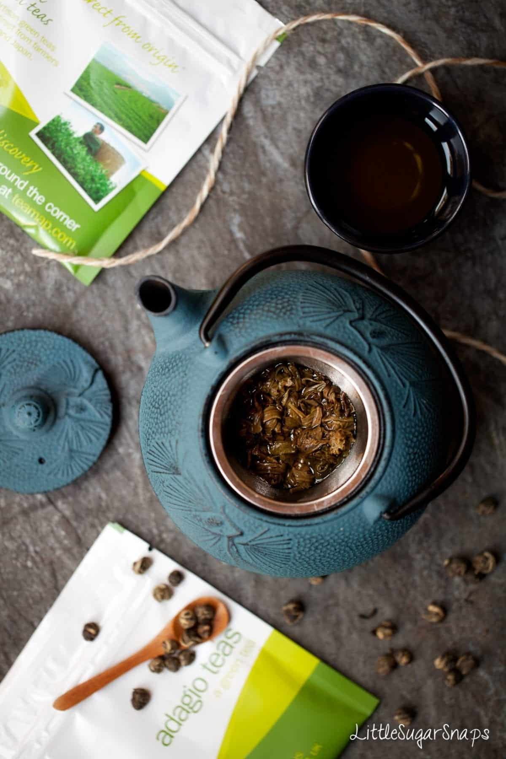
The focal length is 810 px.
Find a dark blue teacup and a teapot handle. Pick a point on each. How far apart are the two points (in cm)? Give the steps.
Dark blue teacup: pixel (387, 168), depth ≈ 41.7 cm
Teapot handle: pixel (394, 297), depth ≈ 33.3 cm
Difference across the image ≈ 7.6 cm
Depth difference = 41.7 − 33.3 = 8.4 cm
Distance = √(difference across the image² + depth difference²) = √(7.6² + 8.4²) = 11.3 cm
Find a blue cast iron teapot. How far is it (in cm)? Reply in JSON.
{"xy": [333, 346], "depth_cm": 33.4}
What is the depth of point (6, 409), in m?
0.438
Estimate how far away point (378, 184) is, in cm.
41.7
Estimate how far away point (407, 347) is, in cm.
34.9
